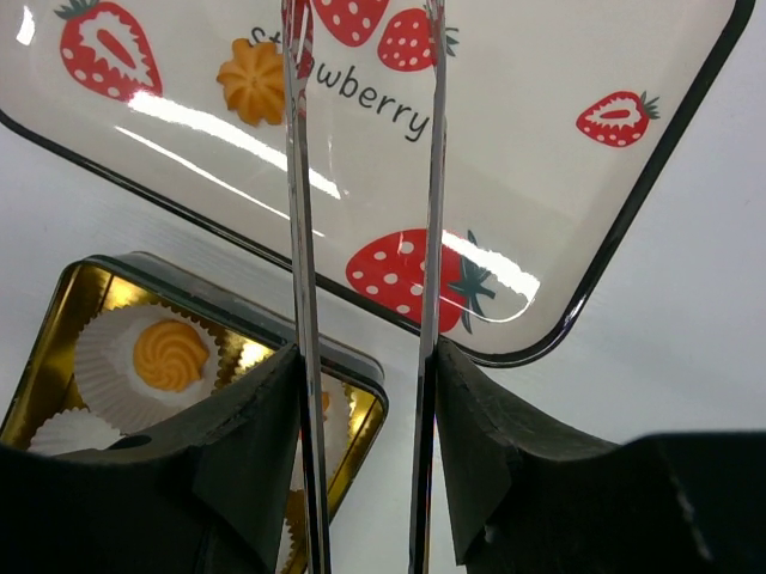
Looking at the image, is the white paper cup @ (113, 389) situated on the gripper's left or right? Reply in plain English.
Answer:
Relative to the end effector, the white paper cup @ (113, 389) falls on the left.
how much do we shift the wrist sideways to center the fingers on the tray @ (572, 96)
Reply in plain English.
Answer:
The off-center distance of the tray @ (572, 96) from the gripper centerline is 109 millimetres to the right.
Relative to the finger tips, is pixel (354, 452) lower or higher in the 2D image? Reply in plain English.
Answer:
Pixel (354, 452) is lower in the 2D image.
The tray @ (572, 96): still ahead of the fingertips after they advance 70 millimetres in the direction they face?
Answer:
Yes.
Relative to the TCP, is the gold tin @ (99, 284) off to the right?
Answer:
No.
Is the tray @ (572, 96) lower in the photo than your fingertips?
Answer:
No.
